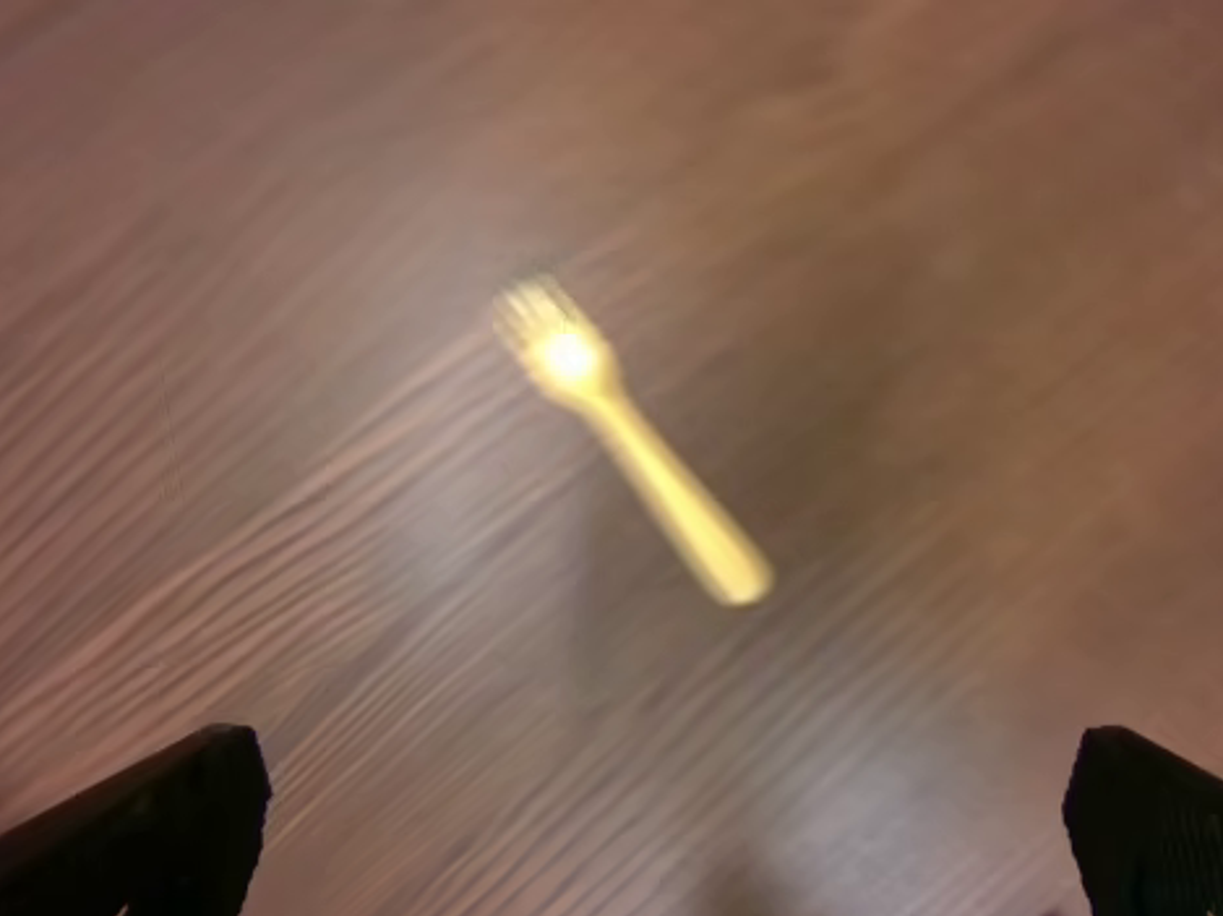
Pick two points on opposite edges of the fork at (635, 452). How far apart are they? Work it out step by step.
Physical size: about 16.4 cm
Edge pixels: (514, 285), (746, 604)
Size in the image = sqrt((746 - 514)^2 + (604 - 285)^2) = 394 px
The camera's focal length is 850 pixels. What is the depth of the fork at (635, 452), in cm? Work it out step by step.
Distance from the camera = focal length * physical size / size in the image = 850 * 16.4 / 394 = 35.4 cm
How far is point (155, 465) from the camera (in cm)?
34.4
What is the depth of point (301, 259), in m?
0.342
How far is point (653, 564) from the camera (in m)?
0.357
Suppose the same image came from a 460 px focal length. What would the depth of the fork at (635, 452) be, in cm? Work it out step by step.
Distance from the camera = focal length * physical size / size in the image = 460 * 16.4 / 394 = 19.1 cm
